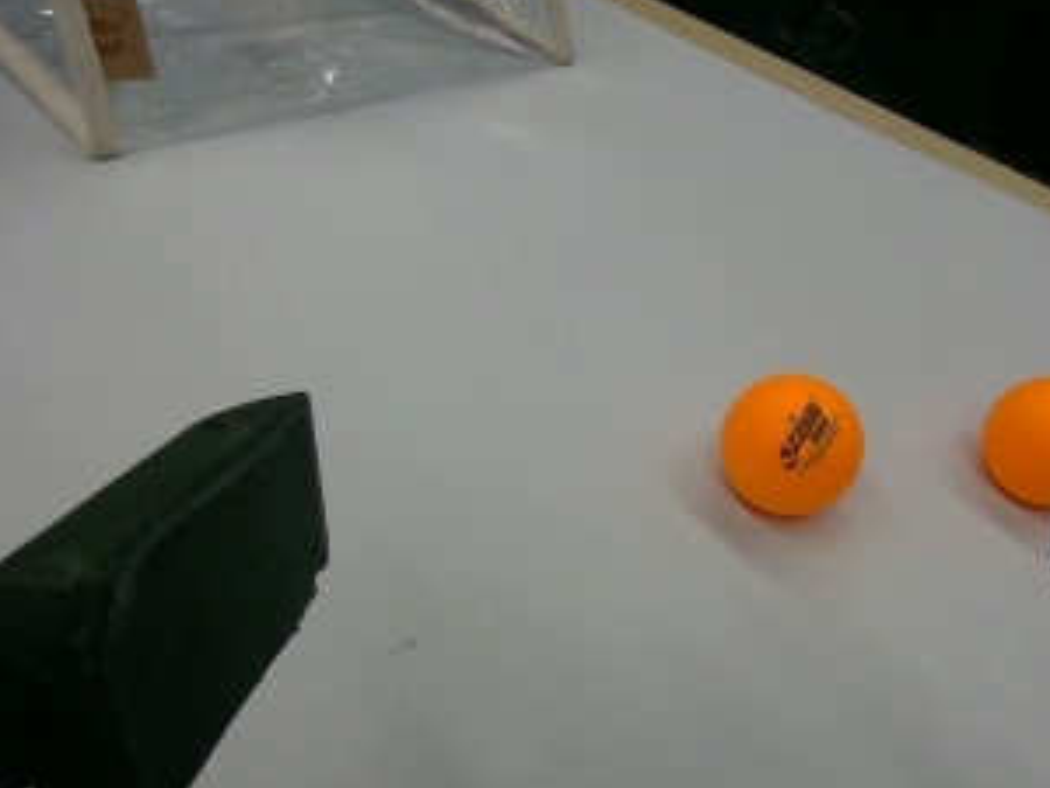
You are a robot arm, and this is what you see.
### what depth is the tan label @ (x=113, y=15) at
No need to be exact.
About 28 cm.

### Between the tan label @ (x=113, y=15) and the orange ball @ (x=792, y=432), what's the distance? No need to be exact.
That's roughly 29 cm.

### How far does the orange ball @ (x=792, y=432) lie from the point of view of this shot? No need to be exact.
I'd estimate 20 cm.

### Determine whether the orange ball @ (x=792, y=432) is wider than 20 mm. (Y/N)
Y

